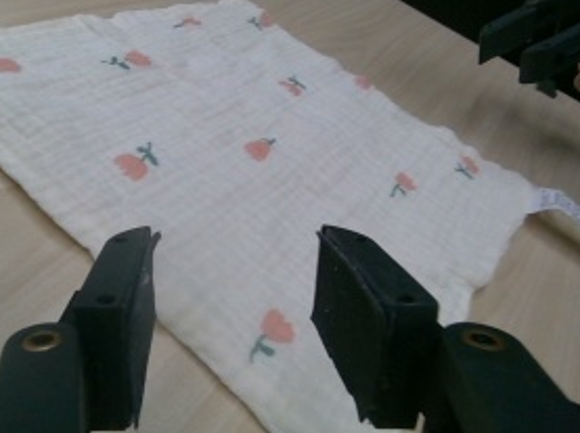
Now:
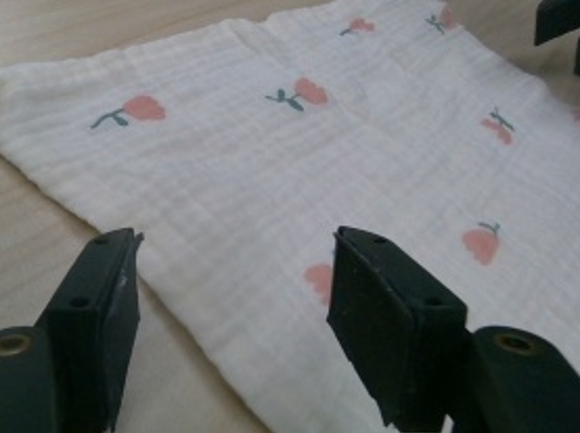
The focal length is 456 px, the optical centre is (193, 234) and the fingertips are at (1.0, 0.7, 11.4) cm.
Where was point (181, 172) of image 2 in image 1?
[27, 101]
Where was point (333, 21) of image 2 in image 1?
[168, 19]
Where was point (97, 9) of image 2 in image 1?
out of view
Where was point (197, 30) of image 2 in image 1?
[54, 20]
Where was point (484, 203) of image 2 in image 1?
[267, 127]
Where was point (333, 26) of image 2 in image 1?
[167, 21]
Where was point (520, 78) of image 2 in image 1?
[318, 58]
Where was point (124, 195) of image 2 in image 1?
out of view
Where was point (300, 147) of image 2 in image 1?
[124, 91]
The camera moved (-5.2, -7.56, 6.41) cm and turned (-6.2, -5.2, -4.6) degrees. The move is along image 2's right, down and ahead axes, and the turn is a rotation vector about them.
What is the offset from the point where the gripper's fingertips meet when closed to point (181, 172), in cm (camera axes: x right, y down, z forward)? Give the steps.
Match in image 1: (27, 101)
Lens distortion: small
Without the rotation = (27, 101) rotated by (6.2, 5.2, 4.6) degrees = (80, 38)
Shift in y = 38 − 172 = -134 px
Pixels from centre = 38 − 234 = -196 px
Depth = (focal length × move down − pixels from centre × move ahead) ÷ shift = (456 × (-7.56) − (-196) × 6.41) ÷ (-134) = (-3447.36 − (-1256.36)) ÷ (-134) = -2191 ÷ (-134) = 16.4 cm
Right of the camera = (x − centre x) × depth ÷ focal length = (181 − 193) × 16.4 ÷ 456 = -0.4 cm
Down from the camera = (y − centre y) × depth ÷ focal length = (172 − 234) × 16.4 ÷ 456 = -2.2 cm
From the fingertips = (right, down, depth) − fingertips = (-0.4, -2.2, 16.4) − (1.0, 0.7, 11.4) = (-1.4, -2.9, 5.0) cm
Between the fingers? no
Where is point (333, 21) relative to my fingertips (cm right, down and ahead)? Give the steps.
Match in image 1: (168, 19)
Lens distortion: small
Without the rotation = (168, 19) rotated by (6.2, 5.2, 4.6) degrees = (230, -45)
Shift in x = 230 − 333 = -103 px
Pixels from centre = 230 − 193 = 37 px
Depth = (focal length × move right − pixels from centre × move ahead) ÷ shift = (456 × (-5.2) − 37 × 6.41) ÷ (-103) = (-2371.2 − 237.17) ÷ (-103) = -2608.37 ÷ (-103) = 25.3 cm
Right of the camera ≈ 7.9 cm
Down from the camera ≈ -11.9 cm
From the fingertips = (right, down, depth) − fingertips = (7.9, -11.9, 25.3) − (1.0, 0.7, 11.4) = (6.9, -12.6, 13.9) cm
Between the fingers? no
